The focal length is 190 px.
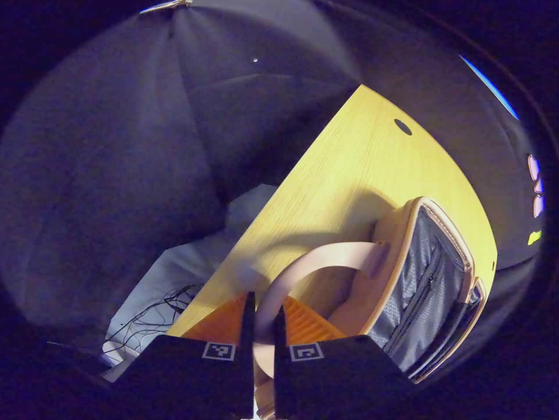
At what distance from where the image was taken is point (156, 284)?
2.058ft

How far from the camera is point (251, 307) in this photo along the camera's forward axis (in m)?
0.105

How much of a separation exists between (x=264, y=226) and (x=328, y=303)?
0.109m

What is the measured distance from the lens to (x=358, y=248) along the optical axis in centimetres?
13.4

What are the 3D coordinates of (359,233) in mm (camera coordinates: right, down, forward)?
(92, 29, 198)

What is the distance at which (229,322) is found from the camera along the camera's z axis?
3.32 inches

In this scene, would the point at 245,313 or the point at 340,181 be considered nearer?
the point at 245,313

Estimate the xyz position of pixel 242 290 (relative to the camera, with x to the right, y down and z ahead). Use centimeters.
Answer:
(-3.2, 8.1, 14.9)

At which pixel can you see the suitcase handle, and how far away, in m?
(300, 265), 0.121 m

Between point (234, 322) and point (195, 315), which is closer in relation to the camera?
point (234, 322)

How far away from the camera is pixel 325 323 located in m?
0.087

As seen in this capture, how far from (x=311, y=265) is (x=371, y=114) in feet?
1.138

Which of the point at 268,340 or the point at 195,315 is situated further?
the point at 195,315

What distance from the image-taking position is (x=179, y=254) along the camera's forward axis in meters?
0.685

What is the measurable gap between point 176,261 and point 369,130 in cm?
82.3

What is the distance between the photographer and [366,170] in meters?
0.234

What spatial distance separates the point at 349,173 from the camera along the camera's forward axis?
0.728 feet

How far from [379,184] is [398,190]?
4.3cm
